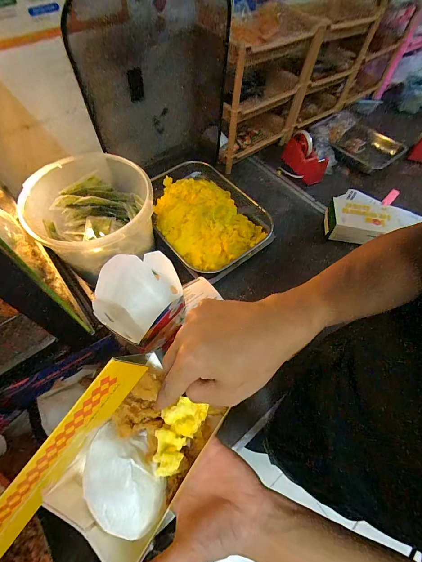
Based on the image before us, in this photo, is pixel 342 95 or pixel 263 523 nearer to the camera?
pixel 263 523

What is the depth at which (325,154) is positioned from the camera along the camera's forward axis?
900 millimetres

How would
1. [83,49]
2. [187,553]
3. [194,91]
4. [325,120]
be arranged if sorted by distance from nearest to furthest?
[187,553], [83,49], [194,91], [325,120]

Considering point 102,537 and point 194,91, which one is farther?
point 194,91

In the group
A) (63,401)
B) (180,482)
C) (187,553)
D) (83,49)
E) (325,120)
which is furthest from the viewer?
(325,120)

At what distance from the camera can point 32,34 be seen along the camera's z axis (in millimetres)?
507

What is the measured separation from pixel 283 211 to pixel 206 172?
27.3cm

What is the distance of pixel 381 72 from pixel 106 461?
5.865 ft

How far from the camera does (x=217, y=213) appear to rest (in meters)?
0.73

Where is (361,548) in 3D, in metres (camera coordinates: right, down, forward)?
(0.145, 0.258, 0.259)

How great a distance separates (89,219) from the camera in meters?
0.62

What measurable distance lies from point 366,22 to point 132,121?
82.7 centimetres

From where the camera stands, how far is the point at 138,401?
0.30 m

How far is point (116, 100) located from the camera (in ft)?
2.43

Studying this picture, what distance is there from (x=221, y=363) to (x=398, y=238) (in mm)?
257

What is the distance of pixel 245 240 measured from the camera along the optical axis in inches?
28.28

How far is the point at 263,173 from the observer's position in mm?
899

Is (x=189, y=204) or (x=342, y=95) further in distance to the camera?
(x=342, y=95)

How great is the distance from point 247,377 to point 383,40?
149.4 centimetres

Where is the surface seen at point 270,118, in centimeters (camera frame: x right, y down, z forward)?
(20.8, -56.5, 93.6)

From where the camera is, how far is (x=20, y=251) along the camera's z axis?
0.43 metres

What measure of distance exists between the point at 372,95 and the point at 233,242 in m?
1.34

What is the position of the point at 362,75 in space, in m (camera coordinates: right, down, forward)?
(0.660, -0.895, 1.169)
